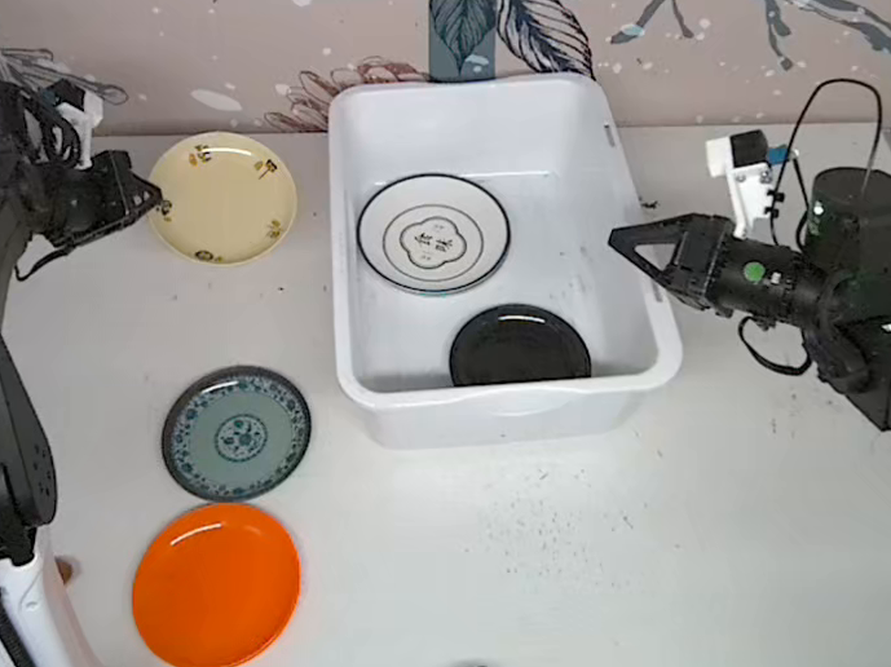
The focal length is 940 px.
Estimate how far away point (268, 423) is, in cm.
97.8
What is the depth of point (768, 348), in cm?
72.8
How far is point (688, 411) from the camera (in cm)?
97.0
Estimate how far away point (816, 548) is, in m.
0.889
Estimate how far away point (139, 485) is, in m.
0.938
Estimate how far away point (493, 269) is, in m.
1.072
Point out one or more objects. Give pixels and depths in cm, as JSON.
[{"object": "white plate green rim", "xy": [423, 234], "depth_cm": 111.8}, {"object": "orange plate", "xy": [219, 582], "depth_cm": 86.8}, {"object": "teal patterned plate", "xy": [237, 431], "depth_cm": 97.0}]
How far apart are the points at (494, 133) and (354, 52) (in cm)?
20.9
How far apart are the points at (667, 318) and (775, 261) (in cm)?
18.6
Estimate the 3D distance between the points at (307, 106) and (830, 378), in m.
0.778
